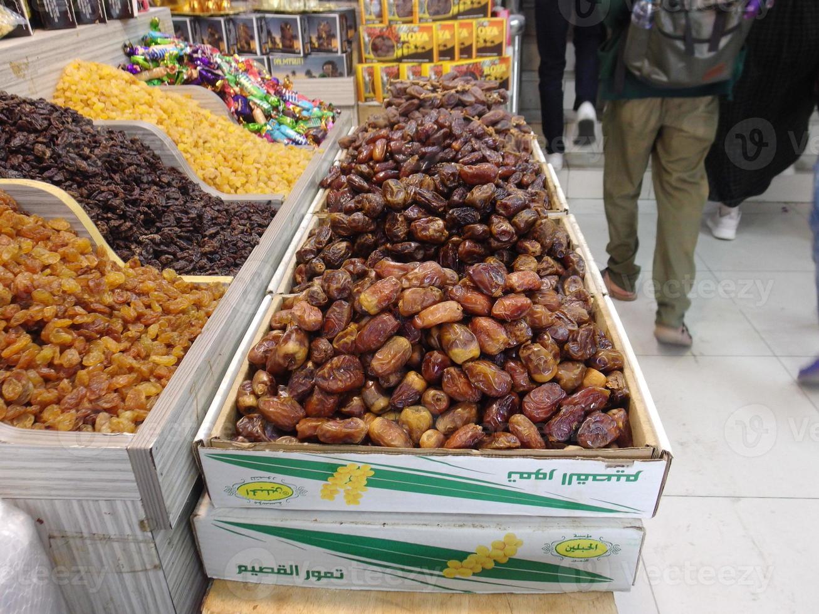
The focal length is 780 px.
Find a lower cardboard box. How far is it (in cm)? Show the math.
Location: (418, 551)
Endpoints: (199, 544), (638, 557)
Apparent span = √((638 - 199)² + (557 - 544)²) = 439 px
Real span ≈ 31.9 cm
Distance = focal length · real span / apparent span = 780 · 31.9 / 439 = 56.7 cm
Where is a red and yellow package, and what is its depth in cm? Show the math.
Location: (399, 42)
Endpoints: (361, 43), (434, 42)
Apparent span = √((434 - 361)² + (43 - 42)²) = 73 px
Real span ≈ 14.9 cm
Distance = focal length · real span / apparent span = 780 · 14.9 / 73 = 159.2 cm
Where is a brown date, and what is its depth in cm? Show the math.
Location: (342, 431)
Endpoints: (315, 433), (367, 429)
Apparent span = √((367 - 315)² + (433 - 429)²) = 52 px
Real span ≈ 3.7 cm
Distance = focal length · real span / apparent span = 780 · 3.7 / 52 = 55.5 cm
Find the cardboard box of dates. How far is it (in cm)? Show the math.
Location: (435, 349)
Endpoints: (245, 339), (635, 362)
Apparent span = √((635 - 245)² + (362 - 339)²) = 391 px
Real span ≈ 29.8 cm
Distance = focal length · real span / apparent span = 780 · 29.8 / 391 = 59.4 cm
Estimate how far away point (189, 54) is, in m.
1.321
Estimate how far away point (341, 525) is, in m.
0.561
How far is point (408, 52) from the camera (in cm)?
160.0
